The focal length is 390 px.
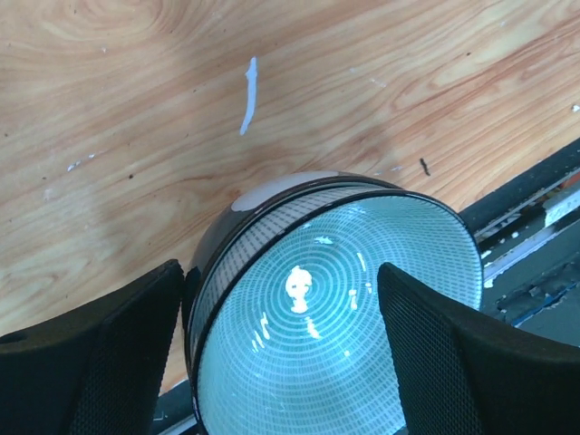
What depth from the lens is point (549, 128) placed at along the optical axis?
238mm

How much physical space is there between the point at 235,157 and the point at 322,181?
67mm

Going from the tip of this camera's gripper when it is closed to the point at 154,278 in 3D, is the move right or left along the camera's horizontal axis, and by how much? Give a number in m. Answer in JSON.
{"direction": "left", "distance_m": 0.038}

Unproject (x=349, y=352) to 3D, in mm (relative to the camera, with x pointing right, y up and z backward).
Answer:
(25, -56, -163)

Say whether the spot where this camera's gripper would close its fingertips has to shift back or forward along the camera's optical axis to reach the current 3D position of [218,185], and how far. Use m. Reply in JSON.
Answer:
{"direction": "forward", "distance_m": 0.033}

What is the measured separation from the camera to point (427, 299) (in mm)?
106

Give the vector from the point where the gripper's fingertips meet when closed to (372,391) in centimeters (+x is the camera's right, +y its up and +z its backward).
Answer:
(3.8, -5.0, -0.9)

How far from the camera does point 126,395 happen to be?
0.097 m

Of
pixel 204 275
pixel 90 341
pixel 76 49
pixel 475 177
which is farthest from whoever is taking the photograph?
pixel 475 177

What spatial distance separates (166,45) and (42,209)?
0.086 m

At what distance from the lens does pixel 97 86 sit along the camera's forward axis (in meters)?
0.157

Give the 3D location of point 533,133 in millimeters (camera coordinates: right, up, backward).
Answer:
(144, 50, -234)

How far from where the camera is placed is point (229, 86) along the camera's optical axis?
17.4 cm

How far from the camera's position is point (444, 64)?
0.673 feet

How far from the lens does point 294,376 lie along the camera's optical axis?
0.500 feet

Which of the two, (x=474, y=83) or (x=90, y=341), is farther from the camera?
(x=474, y=83)

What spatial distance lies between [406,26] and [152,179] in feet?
0.469

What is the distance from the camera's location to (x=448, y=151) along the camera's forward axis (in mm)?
218

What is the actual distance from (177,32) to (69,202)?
85mm

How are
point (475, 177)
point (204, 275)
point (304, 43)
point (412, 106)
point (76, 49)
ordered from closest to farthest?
1. point (204, 275)
2. point (76, 49)
3. point (304, 43)
4. point (412, 106)
5. point (475, 177)

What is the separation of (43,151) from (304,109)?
115 millimetres

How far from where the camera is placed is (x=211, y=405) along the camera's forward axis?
122 millimetres

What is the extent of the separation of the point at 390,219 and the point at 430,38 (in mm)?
111

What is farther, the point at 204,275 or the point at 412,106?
the point at 412,106

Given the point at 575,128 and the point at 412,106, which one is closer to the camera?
the point at 412,106

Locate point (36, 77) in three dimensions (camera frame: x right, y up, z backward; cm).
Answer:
(-9.9, 5.5, -15.0)

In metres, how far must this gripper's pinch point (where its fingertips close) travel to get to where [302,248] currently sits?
0.012
